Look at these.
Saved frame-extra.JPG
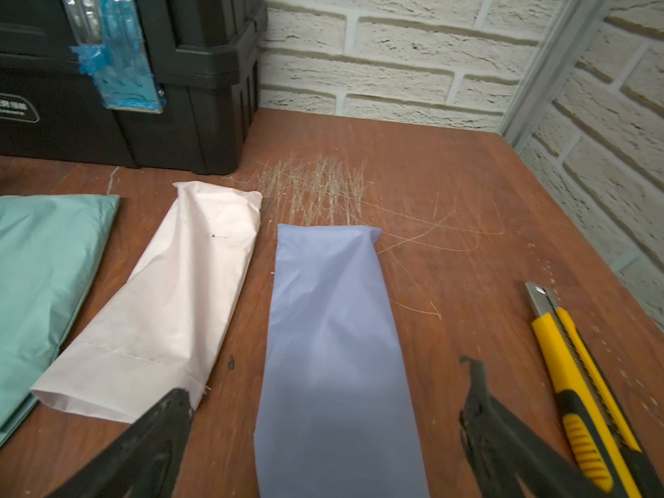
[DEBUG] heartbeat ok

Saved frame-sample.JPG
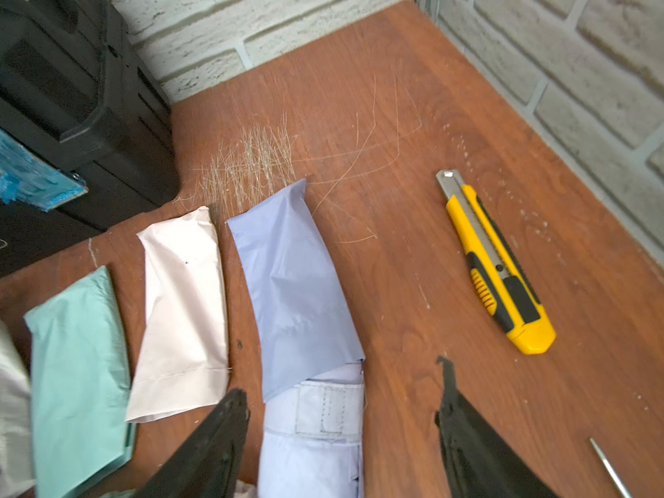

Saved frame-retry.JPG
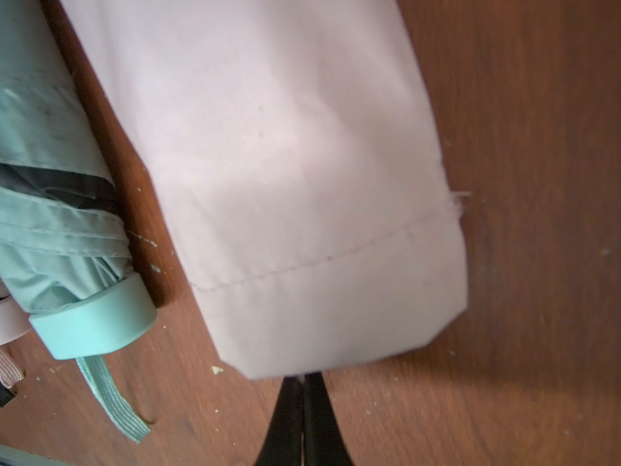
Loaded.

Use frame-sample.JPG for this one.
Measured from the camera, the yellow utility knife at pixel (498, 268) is 21.6 cm away.
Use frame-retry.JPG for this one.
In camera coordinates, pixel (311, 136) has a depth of 6.2 cm.
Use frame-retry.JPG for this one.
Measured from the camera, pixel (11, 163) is 8.4 cm away.
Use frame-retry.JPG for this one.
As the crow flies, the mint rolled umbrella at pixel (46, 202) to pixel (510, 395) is 17.0 cm.
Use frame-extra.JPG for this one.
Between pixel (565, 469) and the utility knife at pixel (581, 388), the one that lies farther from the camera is the utility knife at pixel (581, 388).
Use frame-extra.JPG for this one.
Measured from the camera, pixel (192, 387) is 13.8 cm away.
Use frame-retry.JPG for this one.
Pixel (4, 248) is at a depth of 9.6 cm.
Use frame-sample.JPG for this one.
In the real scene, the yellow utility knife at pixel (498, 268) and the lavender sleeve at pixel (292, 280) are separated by 16.6 cm, point to point.
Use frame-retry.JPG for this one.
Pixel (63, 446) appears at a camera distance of 21.3 cm.
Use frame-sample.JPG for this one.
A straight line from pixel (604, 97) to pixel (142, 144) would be 43.9 cm long.
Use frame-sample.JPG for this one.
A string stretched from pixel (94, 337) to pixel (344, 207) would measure 25.2 cm.
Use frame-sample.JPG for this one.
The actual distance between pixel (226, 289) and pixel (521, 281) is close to 25.4 cm.
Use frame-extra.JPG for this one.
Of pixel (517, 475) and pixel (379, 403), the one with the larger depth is pixel (379, 403).
